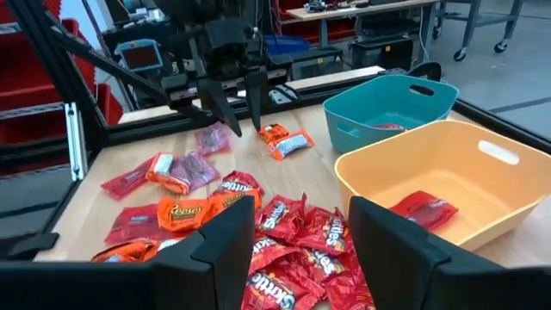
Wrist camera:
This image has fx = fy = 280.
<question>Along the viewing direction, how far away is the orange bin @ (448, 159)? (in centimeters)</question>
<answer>That's 38.7cm.</answer>
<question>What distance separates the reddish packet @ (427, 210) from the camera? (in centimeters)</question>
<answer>33.6cm from the camera.</answer>
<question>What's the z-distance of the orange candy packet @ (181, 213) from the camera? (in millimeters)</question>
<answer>Looks like 374mm.</answer>
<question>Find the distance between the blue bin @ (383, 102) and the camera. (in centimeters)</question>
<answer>Somewhere near 55.5cm.</answer>
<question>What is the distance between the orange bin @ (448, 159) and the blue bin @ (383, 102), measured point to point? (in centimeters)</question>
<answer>Looks like 20.4cm.</answer>
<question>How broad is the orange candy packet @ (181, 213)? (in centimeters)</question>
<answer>About 6.0cm.</answer>
